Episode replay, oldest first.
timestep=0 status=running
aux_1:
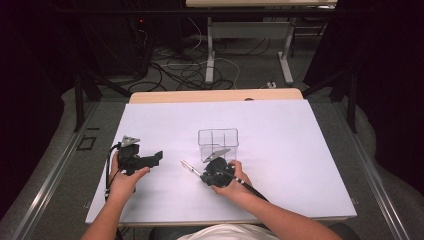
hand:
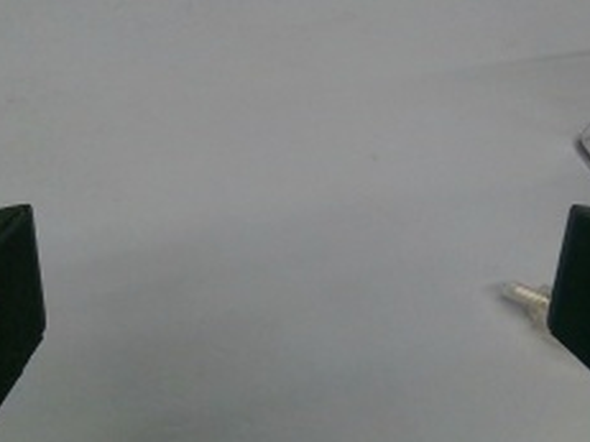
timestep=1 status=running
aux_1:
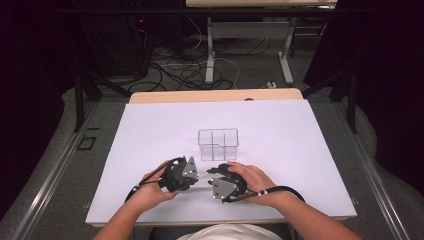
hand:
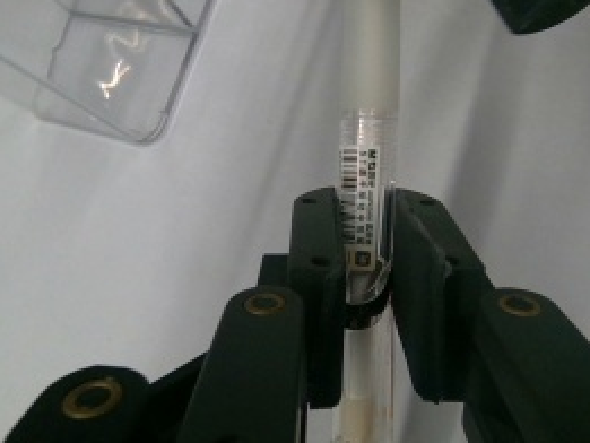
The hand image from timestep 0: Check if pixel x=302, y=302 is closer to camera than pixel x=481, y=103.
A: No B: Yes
B
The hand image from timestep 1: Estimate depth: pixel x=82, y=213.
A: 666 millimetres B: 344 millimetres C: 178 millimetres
C
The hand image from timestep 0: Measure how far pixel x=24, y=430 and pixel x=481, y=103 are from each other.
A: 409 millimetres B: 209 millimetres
B
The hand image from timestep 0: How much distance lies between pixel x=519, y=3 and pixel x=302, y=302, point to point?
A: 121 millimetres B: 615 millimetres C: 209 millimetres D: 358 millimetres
C
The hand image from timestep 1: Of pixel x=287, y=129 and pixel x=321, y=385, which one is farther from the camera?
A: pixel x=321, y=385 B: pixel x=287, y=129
B
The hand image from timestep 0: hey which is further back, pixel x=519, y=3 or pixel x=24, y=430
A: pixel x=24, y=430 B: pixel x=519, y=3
B
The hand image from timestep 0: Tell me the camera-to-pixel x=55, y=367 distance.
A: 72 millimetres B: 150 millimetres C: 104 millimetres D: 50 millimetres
B
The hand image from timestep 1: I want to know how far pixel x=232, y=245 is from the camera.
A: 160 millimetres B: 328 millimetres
A
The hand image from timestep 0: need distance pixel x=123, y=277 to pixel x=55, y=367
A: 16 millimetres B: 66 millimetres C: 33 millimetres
C
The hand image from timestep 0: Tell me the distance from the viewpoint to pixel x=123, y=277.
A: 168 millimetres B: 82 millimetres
A
